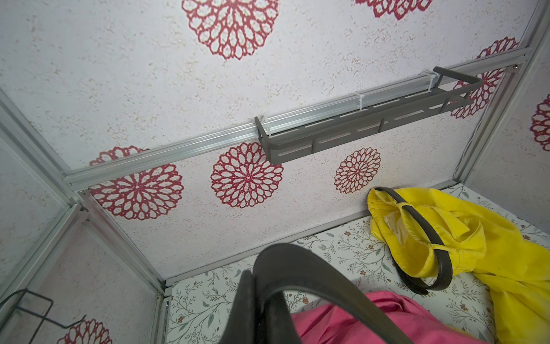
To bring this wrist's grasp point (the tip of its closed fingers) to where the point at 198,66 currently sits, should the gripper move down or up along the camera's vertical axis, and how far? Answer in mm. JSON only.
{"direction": "up", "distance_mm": 237}

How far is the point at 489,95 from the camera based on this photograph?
0.597m

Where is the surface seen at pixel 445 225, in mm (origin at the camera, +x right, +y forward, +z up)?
(500, 522, -141)

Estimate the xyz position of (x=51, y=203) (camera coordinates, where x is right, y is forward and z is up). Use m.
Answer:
(-0.430, 0.393, -0.065)

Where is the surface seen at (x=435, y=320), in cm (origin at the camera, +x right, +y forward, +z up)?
(38.4, 42.3, -30.9)

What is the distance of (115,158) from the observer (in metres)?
0.426

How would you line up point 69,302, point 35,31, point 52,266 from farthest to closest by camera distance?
point 69,302 > point 52,266 > point 35,31

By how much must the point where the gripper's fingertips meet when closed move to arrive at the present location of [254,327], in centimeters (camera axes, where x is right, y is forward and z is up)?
(-0.3, -3.0, 0.0)

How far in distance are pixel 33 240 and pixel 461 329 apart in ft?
2.904

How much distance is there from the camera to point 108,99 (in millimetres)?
362

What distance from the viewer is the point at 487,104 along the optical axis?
2.012ft

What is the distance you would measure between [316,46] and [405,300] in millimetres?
567

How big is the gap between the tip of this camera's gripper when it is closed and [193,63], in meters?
0.381

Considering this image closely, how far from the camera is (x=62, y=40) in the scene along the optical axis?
30.5 centimetres

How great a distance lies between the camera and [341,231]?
2.169 ft

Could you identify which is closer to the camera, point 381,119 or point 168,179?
point 381,119

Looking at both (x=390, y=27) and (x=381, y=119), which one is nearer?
(x=381, y=119)

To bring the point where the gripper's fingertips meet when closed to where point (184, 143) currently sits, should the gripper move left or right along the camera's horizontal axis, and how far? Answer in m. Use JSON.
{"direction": "left", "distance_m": 0.170}

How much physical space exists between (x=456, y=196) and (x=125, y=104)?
1.034 m

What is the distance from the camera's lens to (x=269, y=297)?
2.84 inches

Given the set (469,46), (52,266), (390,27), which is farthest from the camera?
(469,46)

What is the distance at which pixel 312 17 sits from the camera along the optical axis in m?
0.373

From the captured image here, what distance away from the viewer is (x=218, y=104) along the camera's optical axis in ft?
1.365

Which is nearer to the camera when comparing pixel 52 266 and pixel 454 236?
pixel 52 266

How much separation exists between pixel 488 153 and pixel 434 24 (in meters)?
0.519

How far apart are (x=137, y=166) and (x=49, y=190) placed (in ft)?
0.562

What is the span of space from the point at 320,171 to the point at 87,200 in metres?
0.604
